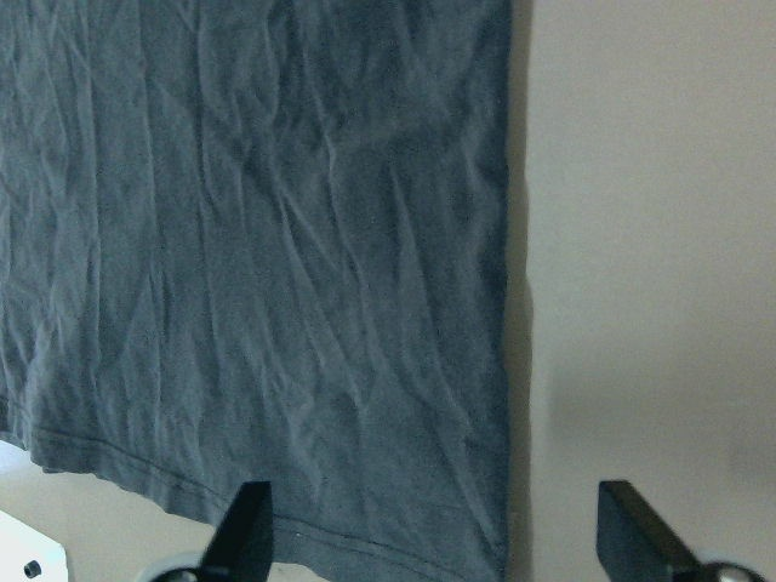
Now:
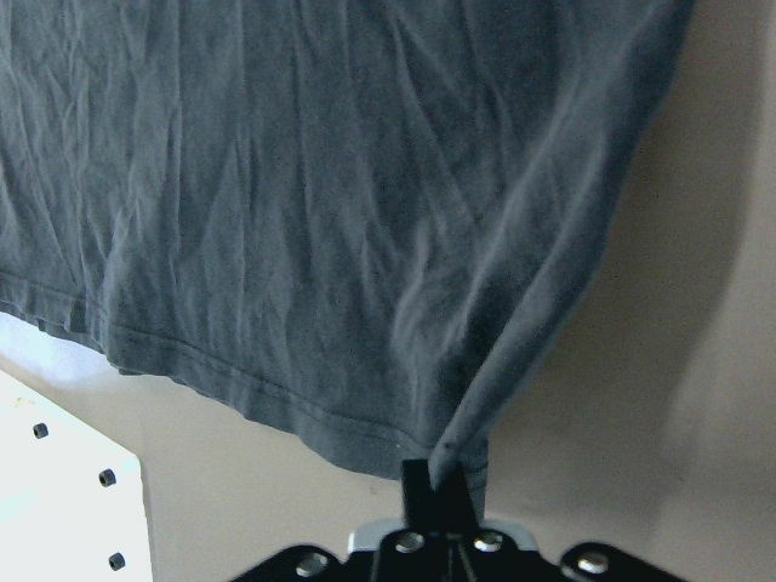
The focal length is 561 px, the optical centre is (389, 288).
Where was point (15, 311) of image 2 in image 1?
out of view
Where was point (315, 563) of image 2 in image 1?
on the gripper
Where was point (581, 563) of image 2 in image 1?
on the gripper
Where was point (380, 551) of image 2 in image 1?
on the gripper
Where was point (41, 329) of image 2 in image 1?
out of view
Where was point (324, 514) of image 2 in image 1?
out of view
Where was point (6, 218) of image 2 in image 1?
out of view
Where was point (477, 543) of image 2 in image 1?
on the gripper
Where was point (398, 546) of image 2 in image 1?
out of view
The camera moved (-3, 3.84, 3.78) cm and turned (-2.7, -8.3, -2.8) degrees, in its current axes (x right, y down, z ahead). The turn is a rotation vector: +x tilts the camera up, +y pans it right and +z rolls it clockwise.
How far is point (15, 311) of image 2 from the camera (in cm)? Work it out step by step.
Match in image 1: out of view, so can't triangulate
Depth by eye ≈ 41.0 cm
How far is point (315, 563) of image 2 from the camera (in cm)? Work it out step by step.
Match in image 1: it moves with the camera, so can't triangulate
Depth by eye ≈ 9.9 cm
